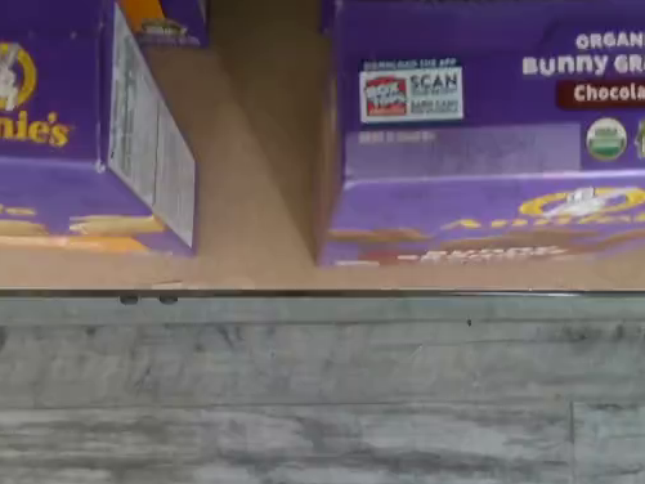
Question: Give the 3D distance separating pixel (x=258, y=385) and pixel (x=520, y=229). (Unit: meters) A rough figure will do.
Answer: 0.23 metres

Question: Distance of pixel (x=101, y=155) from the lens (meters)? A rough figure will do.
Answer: 0.19 metres

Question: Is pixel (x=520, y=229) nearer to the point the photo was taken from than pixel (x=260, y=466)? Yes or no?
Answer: Yes

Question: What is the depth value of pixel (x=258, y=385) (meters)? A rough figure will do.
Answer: 0.44 metres

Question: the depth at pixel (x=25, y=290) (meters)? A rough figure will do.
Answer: 0.38 metres

